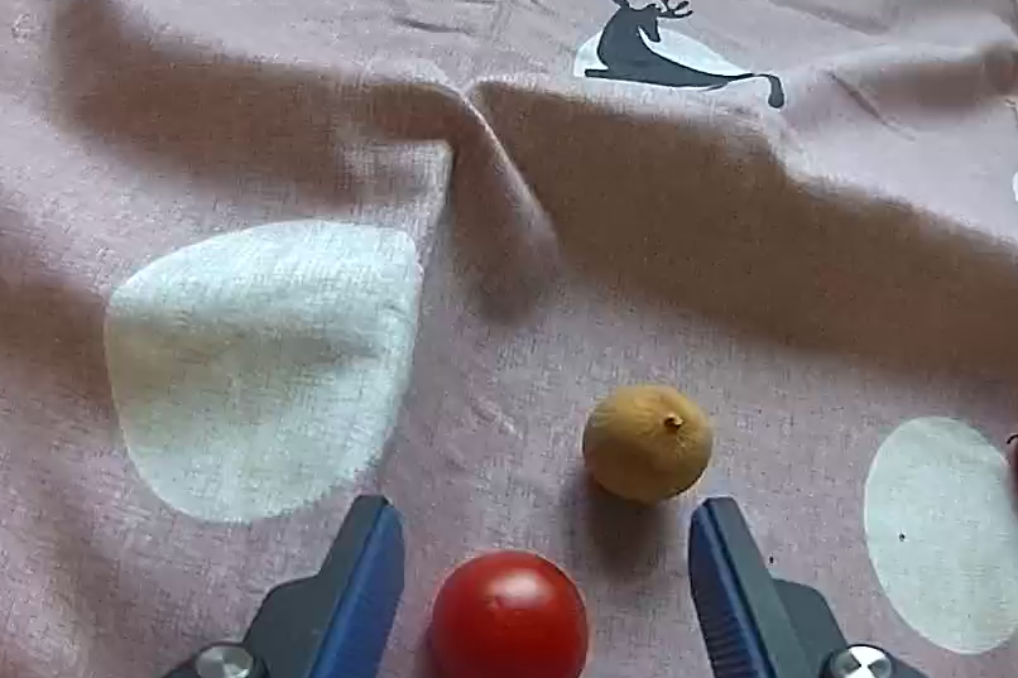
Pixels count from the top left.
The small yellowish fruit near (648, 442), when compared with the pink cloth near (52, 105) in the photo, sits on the right.
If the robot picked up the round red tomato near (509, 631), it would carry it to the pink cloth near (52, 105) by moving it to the left in the frame.
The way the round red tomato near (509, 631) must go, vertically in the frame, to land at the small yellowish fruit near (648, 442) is up.
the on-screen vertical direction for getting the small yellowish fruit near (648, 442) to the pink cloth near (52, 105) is up
